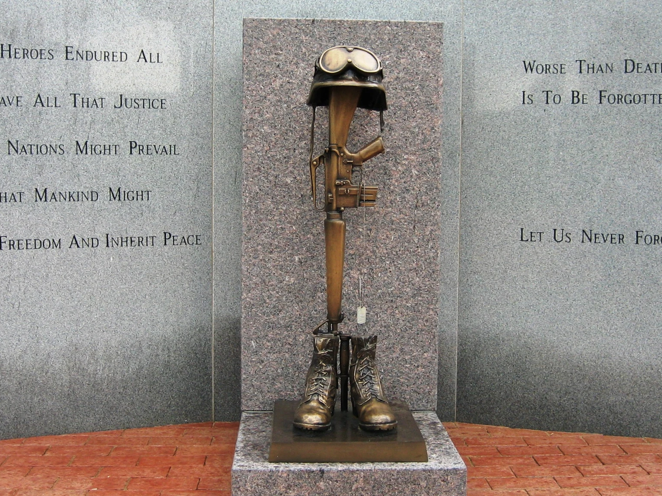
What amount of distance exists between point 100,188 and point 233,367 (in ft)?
4.29

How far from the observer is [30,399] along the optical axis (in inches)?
185

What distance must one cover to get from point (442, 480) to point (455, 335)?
1.36 metres

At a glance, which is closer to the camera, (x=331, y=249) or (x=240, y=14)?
(x=331, y=249)

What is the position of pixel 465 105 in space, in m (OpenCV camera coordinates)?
(0.80, -0.84, 4.82)

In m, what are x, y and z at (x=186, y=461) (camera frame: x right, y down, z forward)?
(-0.75, 1.11, 4.32)

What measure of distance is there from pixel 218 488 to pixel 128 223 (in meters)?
1.64

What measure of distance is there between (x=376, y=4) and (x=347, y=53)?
44.7 inches

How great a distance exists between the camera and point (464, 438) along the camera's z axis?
4729mm

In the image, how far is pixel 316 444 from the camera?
3.70 meters

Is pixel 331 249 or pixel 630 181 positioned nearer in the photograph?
pixel 331 249

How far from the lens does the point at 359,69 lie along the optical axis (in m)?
3.72

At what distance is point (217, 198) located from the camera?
4.82m

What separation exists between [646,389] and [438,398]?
1210mm

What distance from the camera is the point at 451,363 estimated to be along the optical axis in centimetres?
492

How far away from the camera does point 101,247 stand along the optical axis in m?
4.73

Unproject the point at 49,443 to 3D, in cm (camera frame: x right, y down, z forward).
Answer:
(-156, 108, 463)

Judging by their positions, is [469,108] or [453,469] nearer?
[453,469]

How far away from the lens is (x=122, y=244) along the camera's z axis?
476cm

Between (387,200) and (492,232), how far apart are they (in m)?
0.84

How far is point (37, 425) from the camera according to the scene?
4.73 meters
